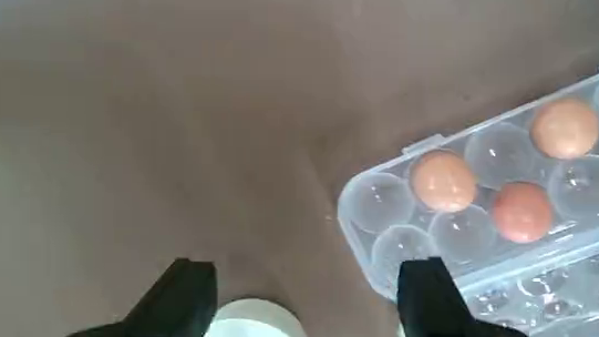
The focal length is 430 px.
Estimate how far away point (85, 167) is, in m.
0.37
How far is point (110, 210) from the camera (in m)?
0.38
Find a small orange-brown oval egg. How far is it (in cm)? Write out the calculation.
Pixel: (523, 212)
Opposite edges: (522, 183), (522, 242)
Size in pixels = 242 - 183 = 59 px
Physical size ~ 4.2 cm
Distance from the camera = focal length * physical size / size in pixels = 430 * 4.2 / 59 = 30.6 cm
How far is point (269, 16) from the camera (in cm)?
32.6
